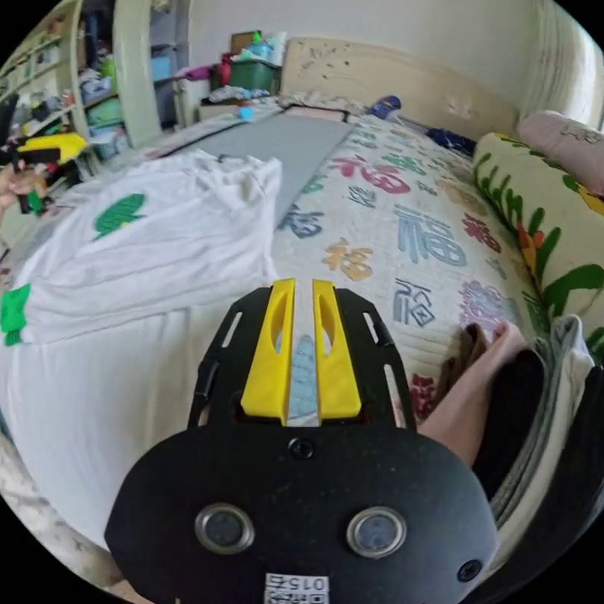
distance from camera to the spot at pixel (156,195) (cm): 37.0
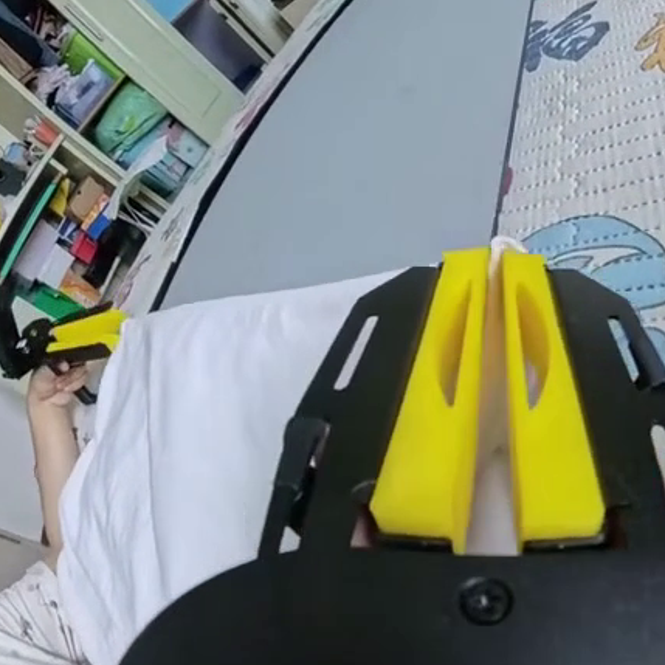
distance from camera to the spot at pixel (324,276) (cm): 32.3
